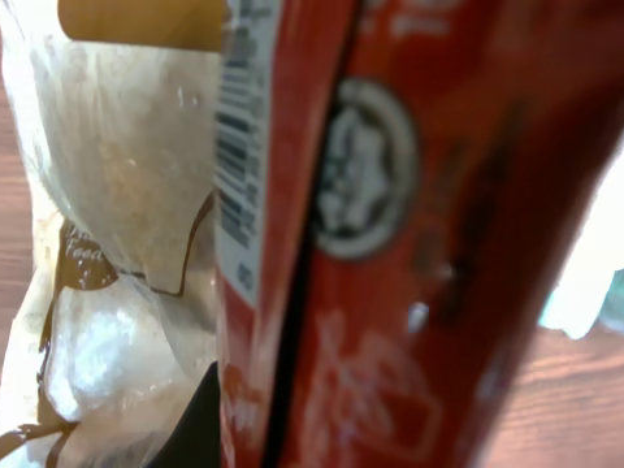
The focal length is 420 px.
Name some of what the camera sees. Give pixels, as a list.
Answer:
- red packet (389, 234)

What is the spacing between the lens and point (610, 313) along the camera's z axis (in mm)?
360

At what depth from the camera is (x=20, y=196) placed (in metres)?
0.301

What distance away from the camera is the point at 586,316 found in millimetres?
376

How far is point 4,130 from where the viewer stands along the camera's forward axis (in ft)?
0.965

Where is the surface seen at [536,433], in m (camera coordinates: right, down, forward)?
(0.202, 0.181, 0.392)

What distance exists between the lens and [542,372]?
38.4 centimetres

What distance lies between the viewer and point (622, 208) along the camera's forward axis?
1.200ft

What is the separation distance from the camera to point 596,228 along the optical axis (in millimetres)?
358

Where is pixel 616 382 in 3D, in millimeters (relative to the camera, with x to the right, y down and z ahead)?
(275, 135, 396)

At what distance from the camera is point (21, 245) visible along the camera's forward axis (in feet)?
1.004
